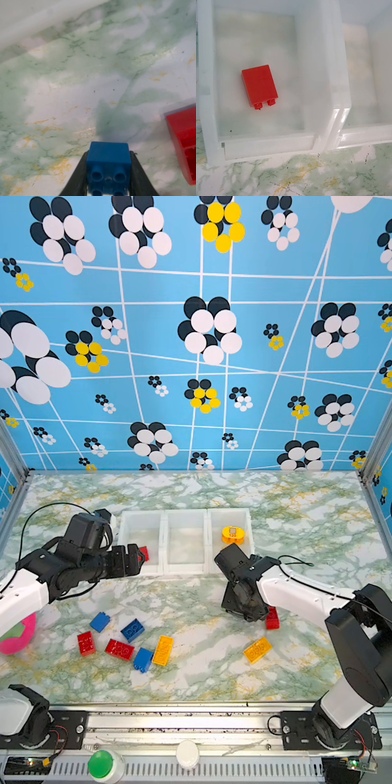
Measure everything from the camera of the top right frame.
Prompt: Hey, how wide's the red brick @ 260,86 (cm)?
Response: 3.2 centimeters

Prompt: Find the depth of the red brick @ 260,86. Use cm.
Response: 22.6 centimeters

